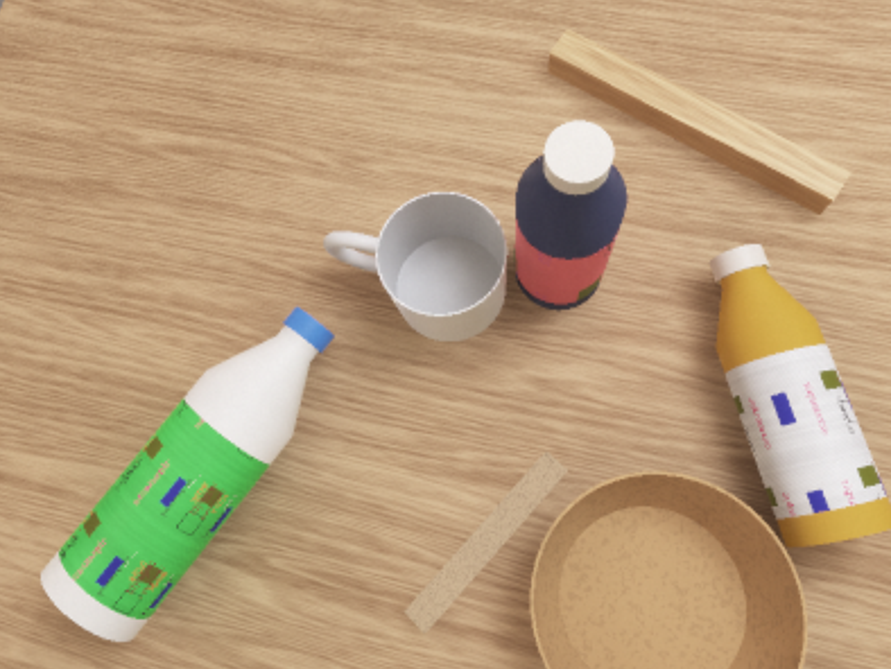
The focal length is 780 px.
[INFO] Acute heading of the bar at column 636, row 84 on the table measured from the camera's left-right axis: 35 deg
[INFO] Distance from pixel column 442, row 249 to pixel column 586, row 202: 161 millimeters
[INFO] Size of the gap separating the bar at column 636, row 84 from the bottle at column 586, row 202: 89 millimeters
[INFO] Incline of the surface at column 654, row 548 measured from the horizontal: 0 deg
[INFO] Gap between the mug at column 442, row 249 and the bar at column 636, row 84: 130 millimeters
